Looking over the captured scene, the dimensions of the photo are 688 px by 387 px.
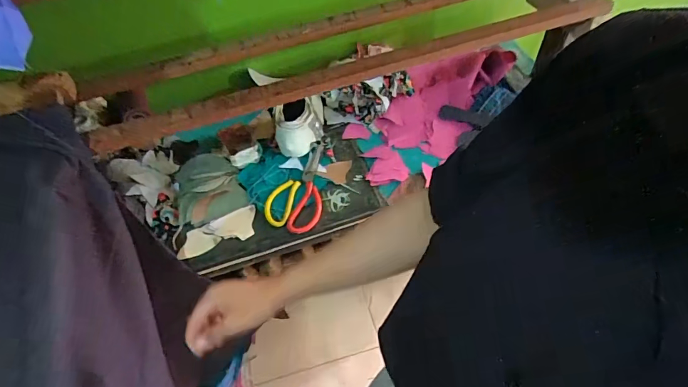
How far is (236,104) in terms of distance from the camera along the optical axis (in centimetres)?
68.0

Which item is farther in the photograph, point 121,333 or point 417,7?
point 417,7

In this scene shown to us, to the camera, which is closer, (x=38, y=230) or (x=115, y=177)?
(x=38, y=230)

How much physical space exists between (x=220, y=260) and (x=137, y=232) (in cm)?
15.6

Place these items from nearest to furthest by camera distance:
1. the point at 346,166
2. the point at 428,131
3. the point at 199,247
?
the point at 199,247 → the point at 346,166 → the point at 428,131

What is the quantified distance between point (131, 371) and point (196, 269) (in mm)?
223

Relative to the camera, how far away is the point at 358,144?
92.8 centimetres

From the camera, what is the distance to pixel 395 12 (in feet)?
2.699

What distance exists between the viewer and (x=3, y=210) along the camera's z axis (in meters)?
0.521

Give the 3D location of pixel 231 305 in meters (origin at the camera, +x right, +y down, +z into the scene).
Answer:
(-0.124, 0.124, 0.456)

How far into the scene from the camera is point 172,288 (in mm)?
747

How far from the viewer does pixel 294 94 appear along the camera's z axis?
0.674 meters

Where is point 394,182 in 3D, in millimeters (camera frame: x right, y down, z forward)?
(104, -23, 848)

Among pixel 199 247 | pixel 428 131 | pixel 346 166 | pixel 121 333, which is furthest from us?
pixel 428 131

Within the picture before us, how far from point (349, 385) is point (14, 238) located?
940mm

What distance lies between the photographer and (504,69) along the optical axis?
96.1 cm

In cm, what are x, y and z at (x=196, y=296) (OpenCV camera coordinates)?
(-27.6, 19.2, 77.3)

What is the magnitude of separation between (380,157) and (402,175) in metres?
0.064

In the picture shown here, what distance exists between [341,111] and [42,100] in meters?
0.574

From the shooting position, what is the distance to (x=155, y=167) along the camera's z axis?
922 millimetres

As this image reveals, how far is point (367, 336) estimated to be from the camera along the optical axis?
1.280 meters

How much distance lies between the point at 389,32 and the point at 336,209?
47.3 cm

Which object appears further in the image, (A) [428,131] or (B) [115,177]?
(A) [428,131]
